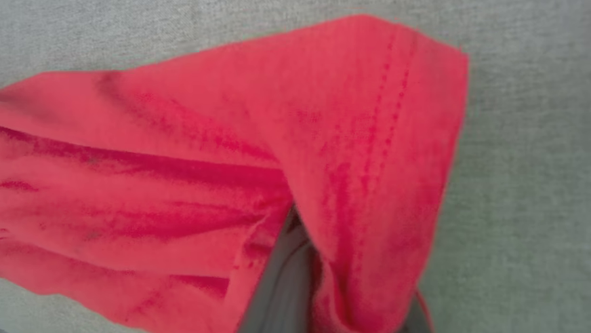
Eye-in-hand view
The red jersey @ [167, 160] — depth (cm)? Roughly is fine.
about 15 cm
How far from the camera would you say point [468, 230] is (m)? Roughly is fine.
about 0.11 m
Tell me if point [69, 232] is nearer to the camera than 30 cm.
yes
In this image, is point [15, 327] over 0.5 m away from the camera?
no
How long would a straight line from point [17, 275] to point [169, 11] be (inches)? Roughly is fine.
about 7 in
